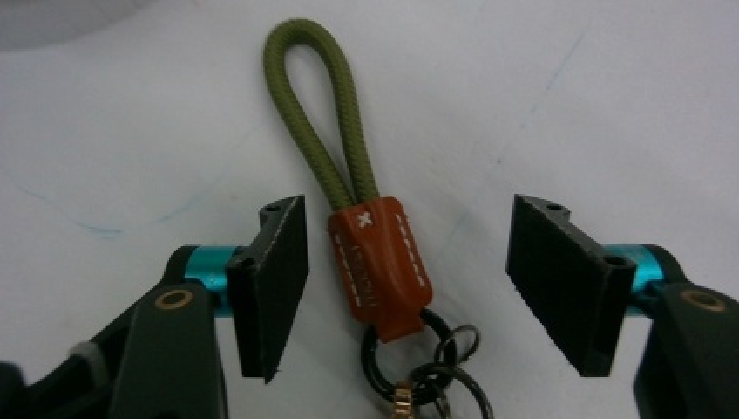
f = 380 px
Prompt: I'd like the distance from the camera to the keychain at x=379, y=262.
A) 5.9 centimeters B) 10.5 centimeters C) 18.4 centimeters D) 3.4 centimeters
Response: B

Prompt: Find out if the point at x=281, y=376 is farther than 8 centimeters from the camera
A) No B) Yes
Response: B

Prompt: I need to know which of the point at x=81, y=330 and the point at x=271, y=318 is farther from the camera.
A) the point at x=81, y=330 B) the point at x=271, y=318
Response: A

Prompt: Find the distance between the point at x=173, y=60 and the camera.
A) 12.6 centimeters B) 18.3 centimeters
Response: A

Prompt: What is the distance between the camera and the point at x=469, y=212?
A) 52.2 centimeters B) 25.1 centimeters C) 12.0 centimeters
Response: C

